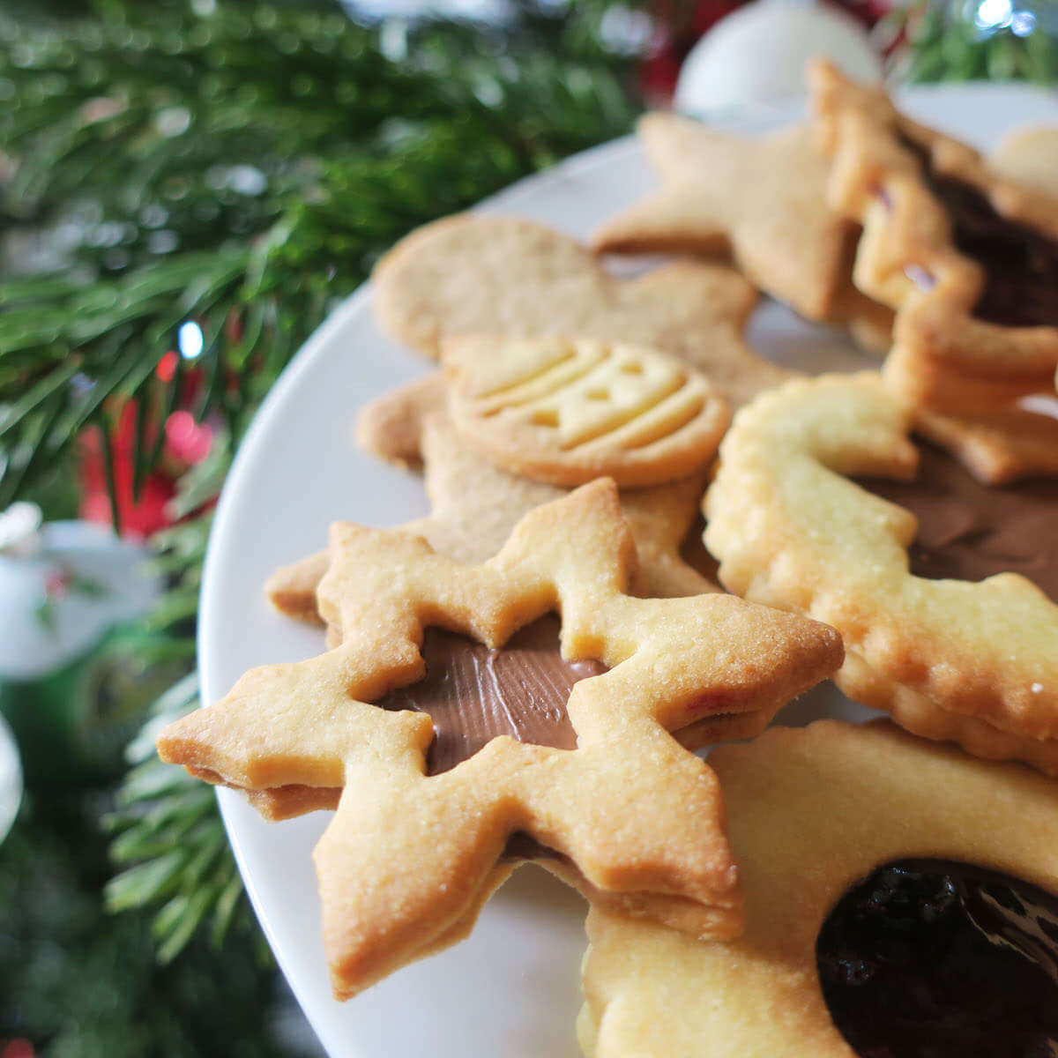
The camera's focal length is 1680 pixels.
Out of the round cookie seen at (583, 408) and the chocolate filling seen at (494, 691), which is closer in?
the chocolate filling
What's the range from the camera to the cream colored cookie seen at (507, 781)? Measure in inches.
6.4 inches
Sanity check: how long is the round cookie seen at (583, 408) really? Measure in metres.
0.035 metres
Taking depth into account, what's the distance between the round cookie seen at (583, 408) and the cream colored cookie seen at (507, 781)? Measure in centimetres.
6.3 centimetres
